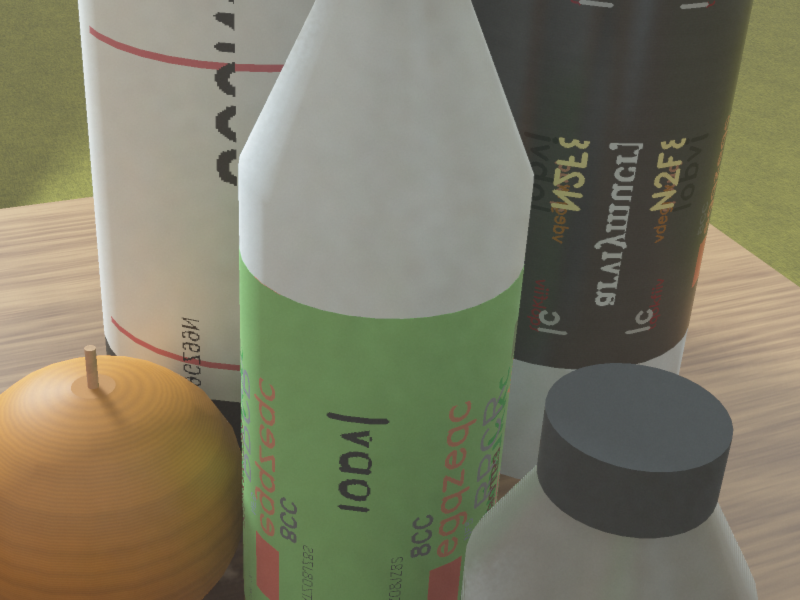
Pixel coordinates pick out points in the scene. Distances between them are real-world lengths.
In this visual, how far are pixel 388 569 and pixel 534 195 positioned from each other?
0.108 meters

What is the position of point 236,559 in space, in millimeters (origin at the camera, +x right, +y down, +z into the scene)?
(-43, 68, 325)

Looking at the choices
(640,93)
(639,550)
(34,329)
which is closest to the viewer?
(639,550)

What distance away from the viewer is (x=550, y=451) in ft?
0.646

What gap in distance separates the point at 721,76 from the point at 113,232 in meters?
0.157

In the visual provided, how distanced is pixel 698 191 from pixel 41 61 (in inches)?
92.31

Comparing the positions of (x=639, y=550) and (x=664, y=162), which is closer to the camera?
(x=639, y=550)

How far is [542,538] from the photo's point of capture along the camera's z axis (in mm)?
200

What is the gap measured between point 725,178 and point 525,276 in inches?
75.48

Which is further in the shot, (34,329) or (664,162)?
(34,329)

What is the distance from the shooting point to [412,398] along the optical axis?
0.237 m

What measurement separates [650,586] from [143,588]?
123mm

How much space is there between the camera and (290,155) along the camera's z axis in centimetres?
22.3

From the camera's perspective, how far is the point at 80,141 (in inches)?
84.66

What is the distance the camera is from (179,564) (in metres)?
0.272

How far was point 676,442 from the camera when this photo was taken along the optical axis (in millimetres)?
193

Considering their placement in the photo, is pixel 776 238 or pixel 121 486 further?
pixel 776 238

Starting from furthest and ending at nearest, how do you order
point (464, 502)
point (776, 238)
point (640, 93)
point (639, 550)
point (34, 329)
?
point (776, 238) → point (34, 329) → point (640, 93) → point (464, 502) → point (639, 550)

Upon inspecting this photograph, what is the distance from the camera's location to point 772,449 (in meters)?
0.380

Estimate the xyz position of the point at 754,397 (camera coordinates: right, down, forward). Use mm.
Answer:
(116, 32, 404)

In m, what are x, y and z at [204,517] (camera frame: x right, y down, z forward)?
(-0.043, 0.048, 0.275)

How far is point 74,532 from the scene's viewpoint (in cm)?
26.2

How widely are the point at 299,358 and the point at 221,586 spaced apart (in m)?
0.104
